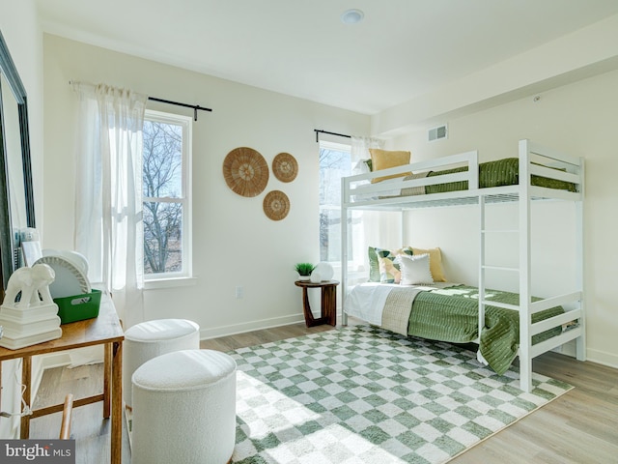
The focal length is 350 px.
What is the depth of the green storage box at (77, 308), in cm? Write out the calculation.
Endpoints: (57, 312), (100, 301)
True span: about 17.7 cm
Span in pixels = sqrt((100 - 57)^2 + (312 - 301)^2) = 44 px
Distance = focal length * true span / span in pixels = 350 * 17.7 / 44 = 140.8 cm
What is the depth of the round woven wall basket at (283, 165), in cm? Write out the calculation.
Endpoints: (285, 152), (285, 183)
True span: about 34.6 cm
Span in pixels = 183 - 152 = 31 px
Distance = focal length * true span / span in pixels = 350 * 34.6 / 31 = 390.6 cm
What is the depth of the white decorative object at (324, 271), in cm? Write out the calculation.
Endpoints: (312, 272), (334, 272)
True span: about 24.6 cm
Span in pixels = 334 - 312 = 22 px
Distance = focal length * true span / span in pixels = 350 * 24.6 / 22 = 391.4 cm
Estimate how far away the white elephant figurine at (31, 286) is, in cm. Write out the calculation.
Endpoints: (2, 301), (52, 301)
True span: about 16.1 cm
Span in pixels = 52 - 2 = 50 px
Distance = focal length * true span / span in pixels = 350 * 16.1 / 50 = 112.7 cm
